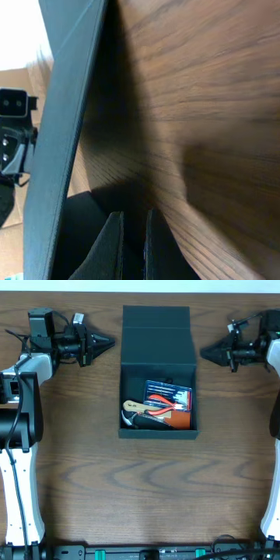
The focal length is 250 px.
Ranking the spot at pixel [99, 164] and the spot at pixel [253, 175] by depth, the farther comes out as the spot at pixel [99, 164].
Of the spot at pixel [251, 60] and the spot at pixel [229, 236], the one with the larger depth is the spot at pixel [229, 236].
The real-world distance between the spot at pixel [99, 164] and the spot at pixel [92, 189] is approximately 9.1 cm.
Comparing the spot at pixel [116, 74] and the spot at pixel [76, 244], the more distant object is the spot at pixel [76, 244].
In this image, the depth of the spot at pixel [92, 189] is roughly 29.7 cm.
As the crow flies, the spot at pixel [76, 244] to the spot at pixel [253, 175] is 19.1 cm.
